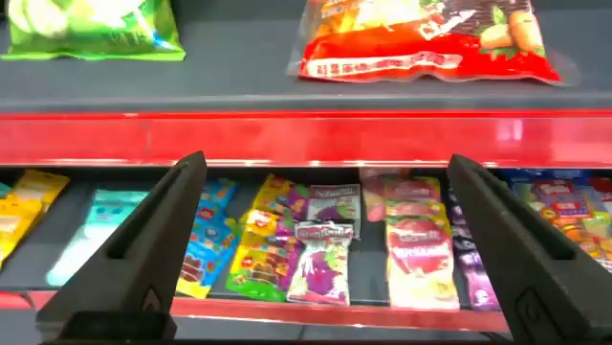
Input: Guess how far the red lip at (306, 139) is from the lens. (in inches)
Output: approximately 8.6 in
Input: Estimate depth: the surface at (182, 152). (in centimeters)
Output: approximately 23.0 cm
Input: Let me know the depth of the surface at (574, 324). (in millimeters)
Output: approximately 68 mm
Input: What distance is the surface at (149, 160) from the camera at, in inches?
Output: approximately 9.2 in
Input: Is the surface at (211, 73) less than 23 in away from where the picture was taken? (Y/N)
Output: Y
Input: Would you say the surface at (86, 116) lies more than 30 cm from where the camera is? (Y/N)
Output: N
